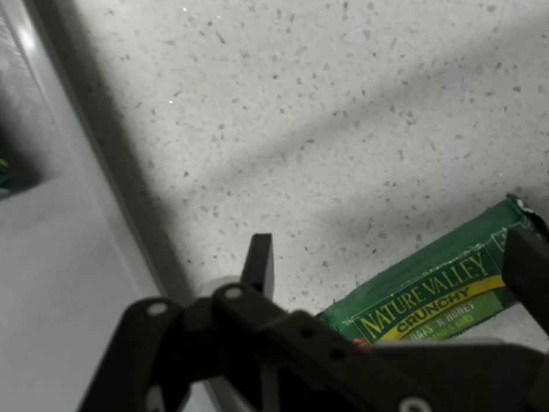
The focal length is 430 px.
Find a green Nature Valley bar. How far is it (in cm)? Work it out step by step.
Pixel: (436, 294)
Edge pixels: (420, 249), (468, 328)
Size in the image = sqrt((468 - 420)**2 + (328 - 249)**2) = 92 px
Real size ~ 4.2 cm
Distance from the camera = focal length * real size / size in the image = 430 * 4.2 / 92 = 19.6 cm
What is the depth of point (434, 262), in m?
0.187
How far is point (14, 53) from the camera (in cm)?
17.7
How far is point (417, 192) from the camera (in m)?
0.196
